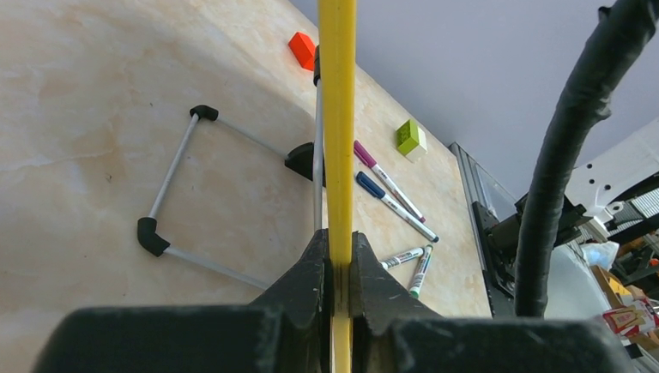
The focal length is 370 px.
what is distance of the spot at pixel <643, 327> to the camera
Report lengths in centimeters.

72.0 centimeters

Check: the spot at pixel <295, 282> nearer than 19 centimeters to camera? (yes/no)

yes

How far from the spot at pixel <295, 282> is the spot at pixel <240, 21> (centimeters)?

48.1 centimeters

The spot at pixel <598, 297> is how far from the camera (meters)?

0.897 meters

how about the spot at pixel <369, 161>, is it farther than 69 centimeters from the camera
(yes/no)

no

